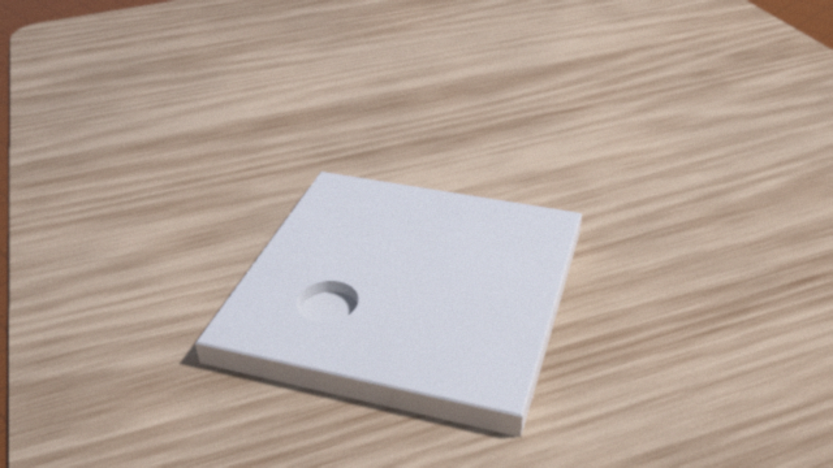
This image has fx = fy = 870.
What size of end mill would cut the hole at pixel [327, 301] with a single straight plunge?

Approx. 2 cm

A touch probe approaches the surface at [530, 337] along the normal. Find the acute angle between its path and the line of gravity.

Approx. 0 degrees

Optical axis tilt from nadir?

Approx. 52 degrees

